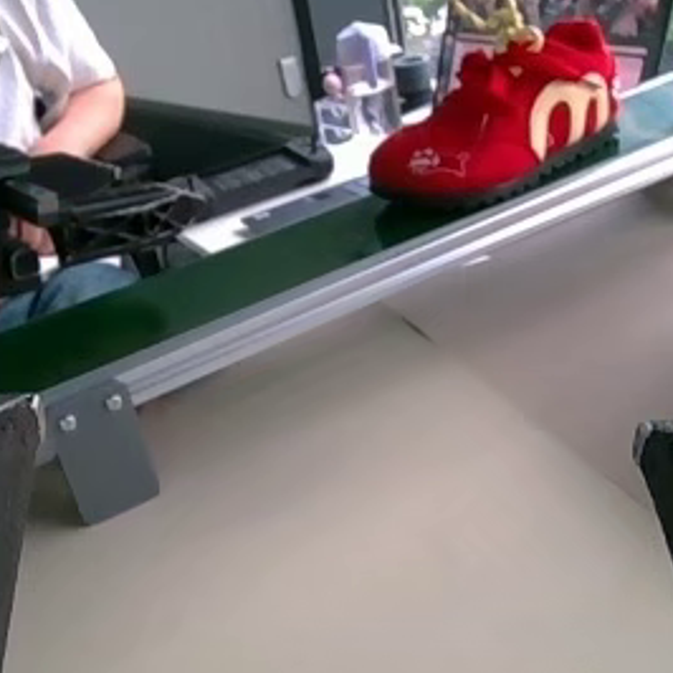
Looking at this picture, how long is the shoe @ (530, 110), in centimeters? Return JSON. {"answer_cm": 16.4}
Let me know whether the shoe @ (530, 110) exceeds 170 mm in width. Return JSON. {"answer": false}
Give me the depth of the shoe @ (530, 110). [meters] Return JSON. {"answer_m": 0.548}
